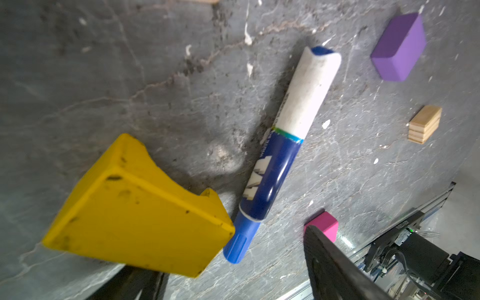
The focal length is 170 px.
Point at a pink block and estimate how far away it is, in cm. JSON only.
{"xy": [325, 222], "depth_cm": 16.2}
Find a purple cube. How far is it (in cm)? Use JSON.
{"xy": [400, 46], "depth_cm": 10.9}
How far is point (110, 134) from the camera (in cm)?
6.8
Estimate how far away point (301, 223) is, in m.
0.161
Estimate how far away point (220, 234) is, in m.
0.073
